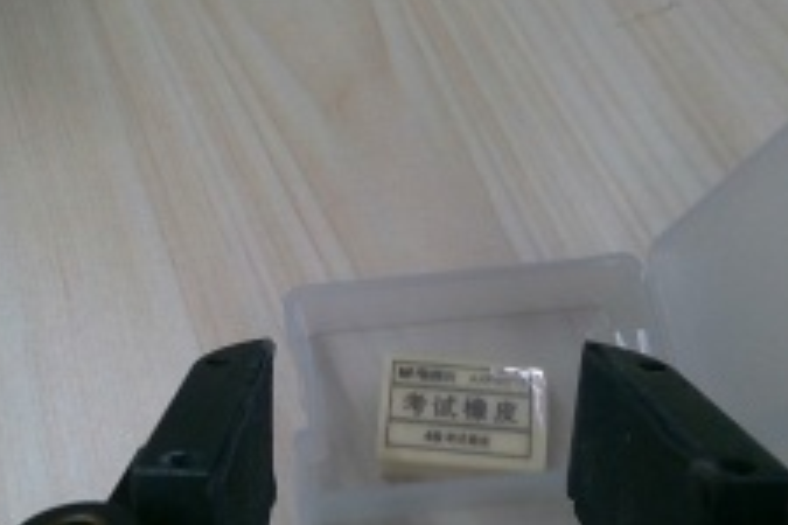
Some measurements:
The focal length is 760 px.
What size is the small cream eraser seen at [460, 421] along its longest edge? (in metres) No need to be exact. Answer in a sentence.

The actual length of the small cream eraser seen at [460, 421] is close to 0.03 metres.

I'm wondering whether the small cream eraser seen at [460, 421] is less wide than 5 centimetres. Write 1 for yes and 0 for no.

1

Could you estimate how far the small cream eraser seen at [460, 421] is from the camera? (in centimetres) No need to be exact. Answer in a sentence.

Looking through the camera, the small cream eraser seen at [460, 421] is about 15 centimetres away.

